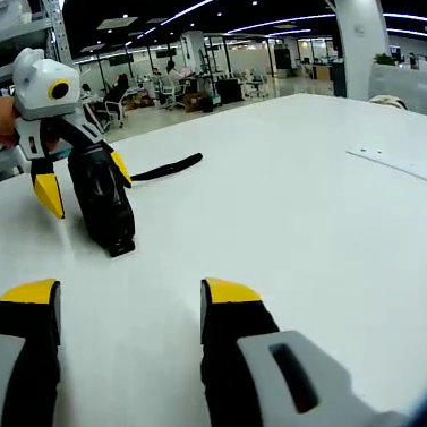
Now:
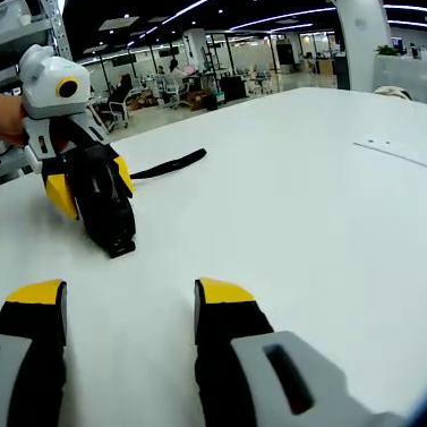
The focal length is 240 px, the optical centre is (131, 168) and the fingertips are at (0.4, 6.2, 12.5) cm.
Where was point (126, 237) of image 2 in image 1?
[126, 237]
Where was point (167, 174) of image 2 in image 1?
[164, 177]
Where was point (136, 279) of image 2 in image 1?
[135, 278]
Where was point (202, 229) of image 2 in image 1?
[199, 231]
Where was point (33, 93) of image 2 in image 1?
[25, 94]
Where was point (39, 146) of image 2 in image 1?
[28, 146]
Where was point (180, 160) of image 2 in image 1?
[177, 163]
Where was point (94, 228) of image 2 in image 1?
[94, 228]
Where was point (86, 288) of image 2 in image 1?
[86, 286]
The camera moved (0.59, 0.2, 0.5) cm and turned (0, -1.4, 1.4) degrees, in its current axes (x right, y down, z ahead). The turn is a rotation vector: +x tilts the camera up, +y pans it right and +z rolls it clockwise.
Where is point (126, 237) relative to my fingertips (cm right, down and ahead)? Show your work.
Match in image 1: (126, 237)
Lens distortion: small
Without the rotation = (126, 237) rotated by (0, 1.4, -1.4) degrees = (134, 237)
Shift in x = 134 - 126 = 8 px, too small to triangulate
Depth ≈ 19.7 cm
Right of the camera ≈ -0.5 cm
Down from the camera ≈ 5.8 cm
From the fingertips = (right, down, depth) - fingertips = (-0.5, 5.8, 19.7) - (0.4, 6.2, 12.5) = (-0.9, -0.4, 7.2) cm
Between the fingers? no
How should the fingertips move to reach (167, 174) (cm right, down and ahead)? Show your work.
Match in image 1: (164, 177)
Lens distortion: small
Without the rotation = (164, 177) rotated by (0, 1.4, -1.4) degrees = (170, 176)
Shift in x = 170 - 167 = 3 px, too small to triangulate
Depth ≈ 32.0 cm
Right of the camera = (x - centre x) · depth / focal length = (167 - 131) · 32.0 / 240 = 4.8 cm
Down from the camera = (y - centre y) · depth / focal length = (174 - 168) · 32.0 / 240 = 0.8 cm
From the fingertips = (right, down, depth) - fingertips = (4.8, 0.8, 32.0) - (0.4, 6.2, 12.5) = (4.4, -5.4, 19.5) cm
Between the fingers? no
